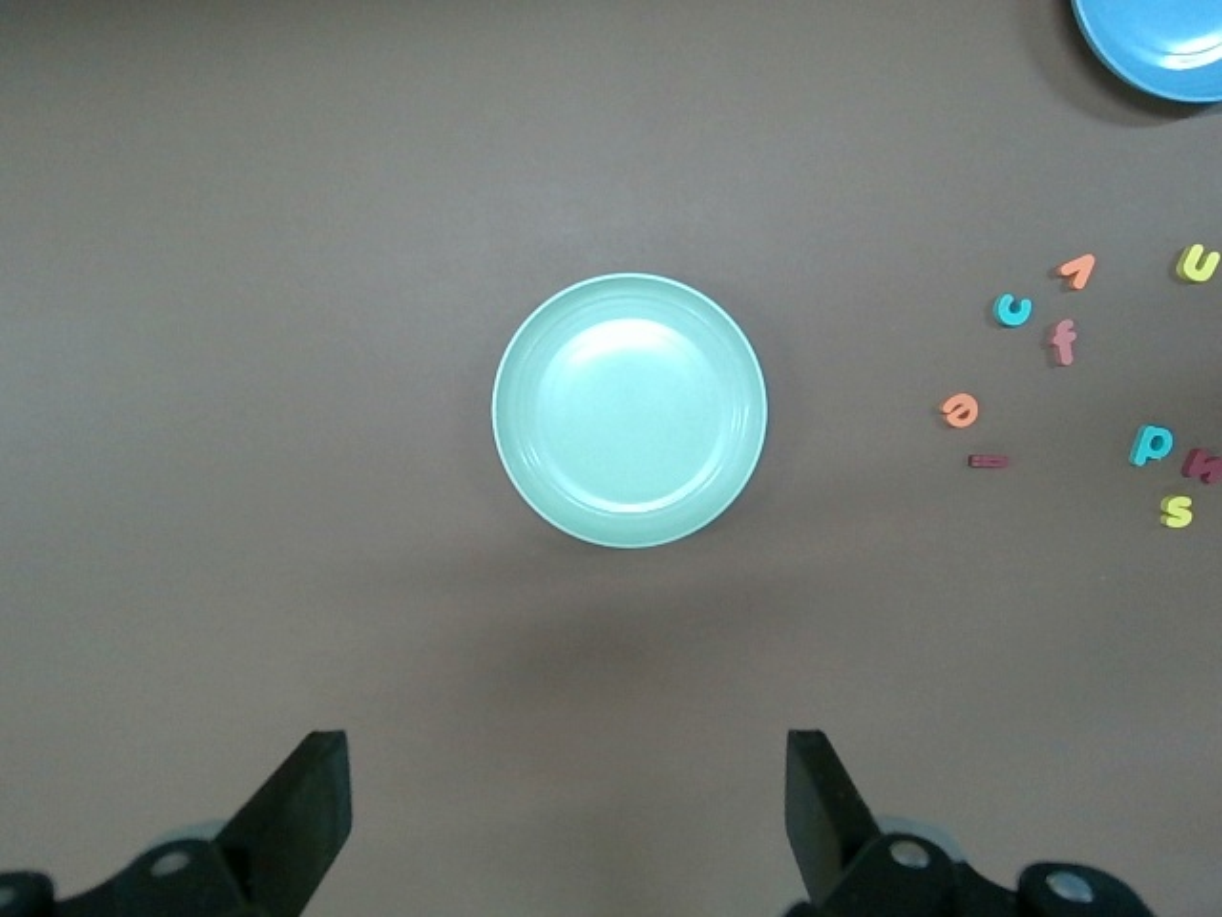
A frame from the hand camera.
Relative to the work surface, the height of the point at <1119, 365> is 0 mm.
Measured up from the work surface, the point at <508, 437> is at 17 mm.
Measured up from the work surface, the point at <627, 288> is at 18 mm.
